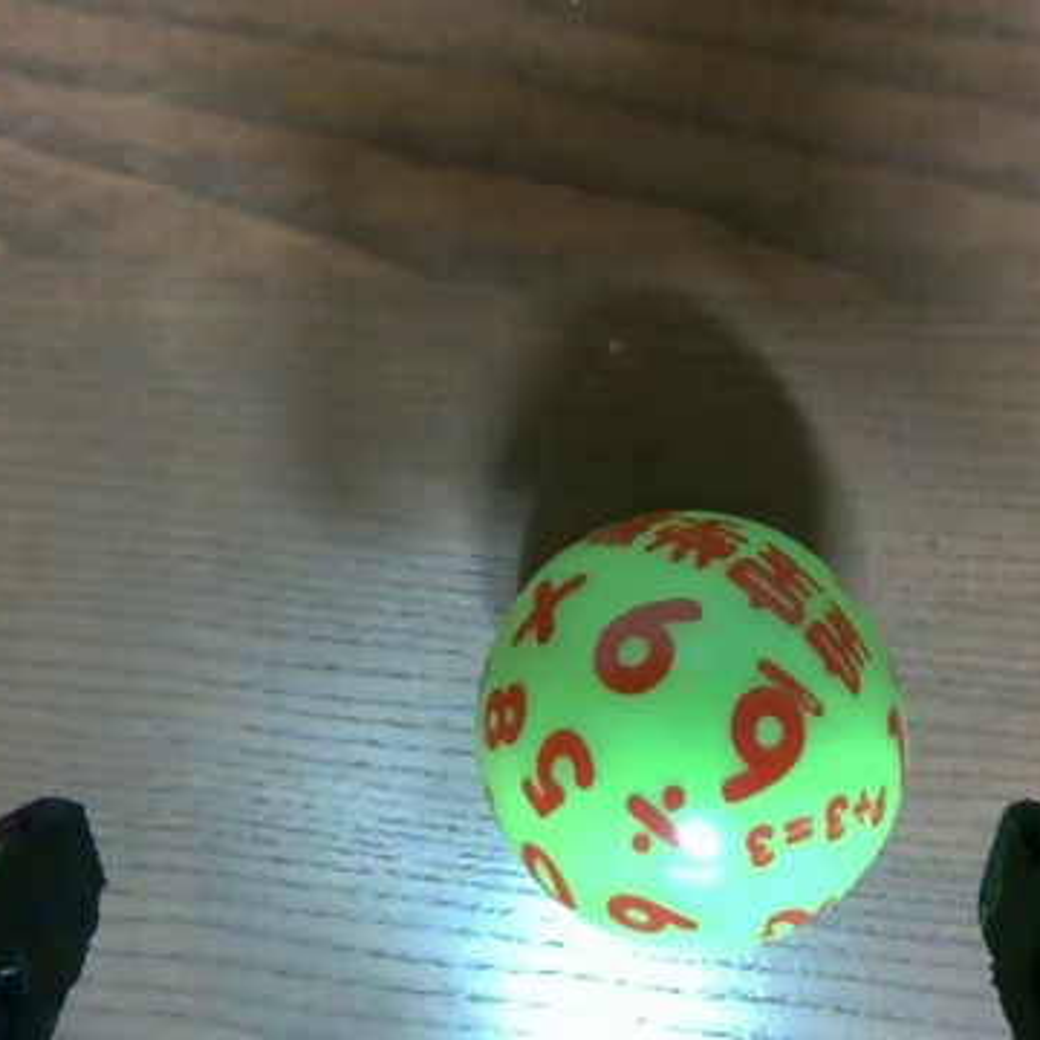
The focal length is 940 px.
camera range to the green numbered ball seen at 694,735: 11.8cm
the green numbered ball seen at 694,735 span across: 6.0cm
